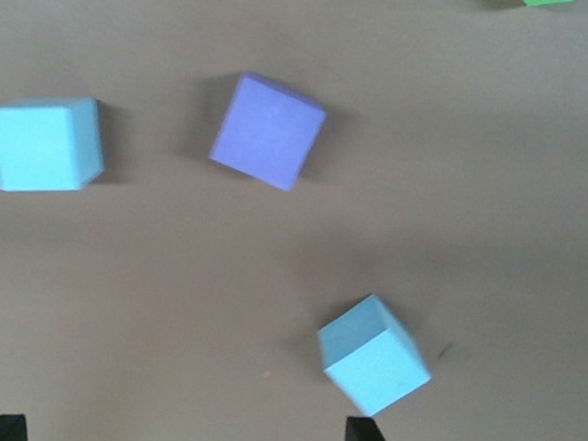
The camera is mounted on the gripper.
Q: In a NumPy image array indexed as img[row, col] with row 0 at the top, is the row index of the blue block @ [374, 362] larger than that of the purple block @ [273, 124]?
A: Yes
Q: Sweeping the purple block @ [273, 124] farther from the blue block @ [374, 362]: fingers go on which side of the purple block @ [273, 124], left or right, in the camera view?
A: Right
Q: Which would a vertical shutter slit moving right-to-left across the frame expose first, the purple block @ [273, 124] or the blue block @ [374, 362]?
A: The blue block
